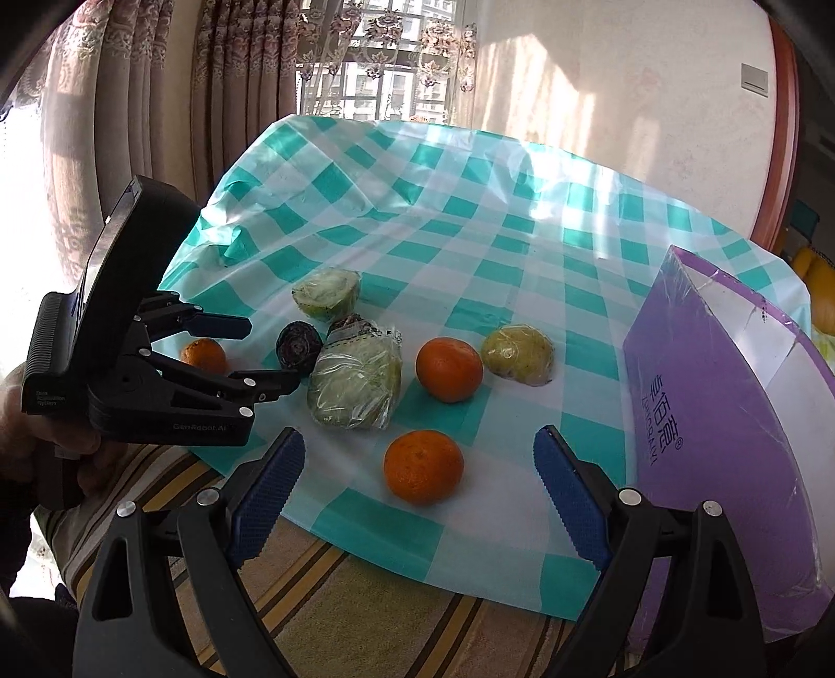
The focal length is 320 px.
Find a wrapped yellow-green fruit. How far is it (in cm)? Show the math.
Pixel: (517, 353)
Edge pixels: (483, 341), (553, 363)
Span in the image = sqrt((553 - 483)**2 + (363 - 341)**2) = 73 px
Real span ~ 5.8 cm
Depth = focal length * real span / span in the image = 320 * 5.8 / 73 = 25.4 cm
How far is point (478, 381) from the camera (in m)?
0.206
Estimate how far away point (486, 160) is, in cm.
57.4
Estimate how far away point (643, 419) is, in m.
0.188
